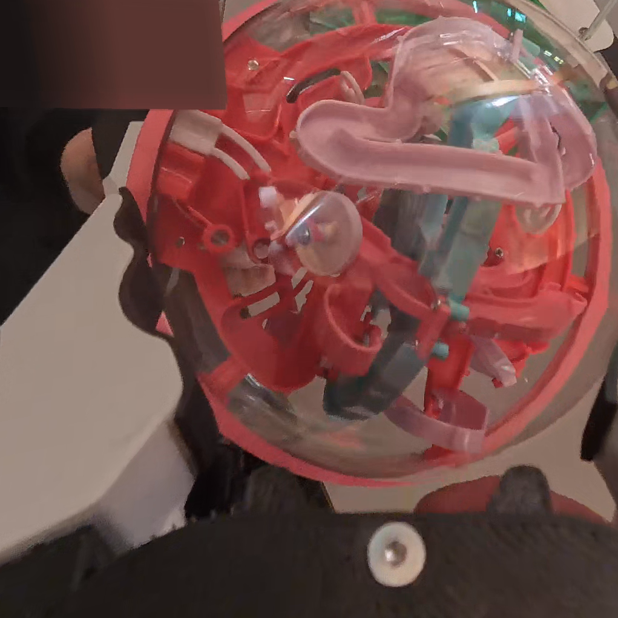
Say the depth of the spot at x=571, y=520. Reply in plain English.
53mm or so.
Need the closer of the spot at x=172, y=293 and the spot at x=435, y=123 to the camera. Reply in plain English.
The closer one is the spot at x=435, y=123.
Please report the distance between the lens and the spot at x=22, y=557. Reply in plain English.
66mm.
For this photo, is the spot at x=364, y=207 or the spot at x=588, y=575 closer to the camera? Reply in plain English.
The spot at x=588, y=575 is the nearer one.
Estimate the distance from the camera to the spot at x=6, y=133. Reply in plain English.
That's 477mm.
